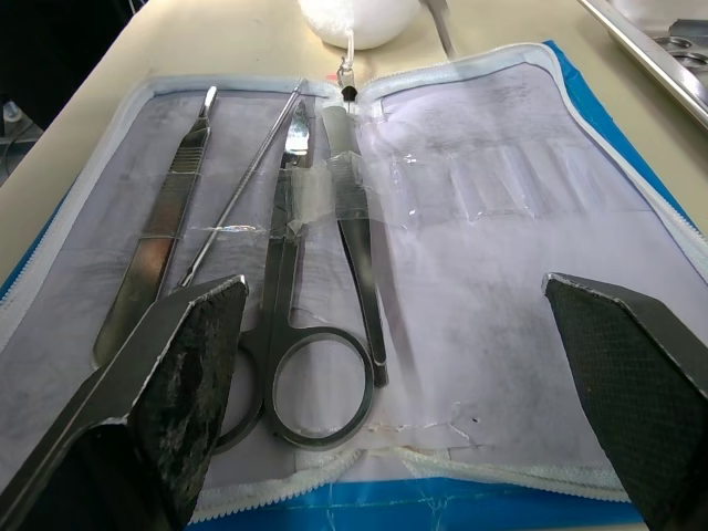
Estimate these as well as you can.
**Am I right that the point at (538, 430) is closer to the camera than the point at (126, 126), or not? Answer yes or no.**
Yes

**0.2 m: is the point at (608, 439) farther than that from the camera? Answer yes or no.**
No

**Is the point at (491, 306) or is the point at (541, 19) the farther one from the camera? Answer in a sentence.**
The point at (541, 19) is further away.

**Is the point at (541, 121) more remote from the camera than the point at (27, 281)? Answer yes or no.**
Yes

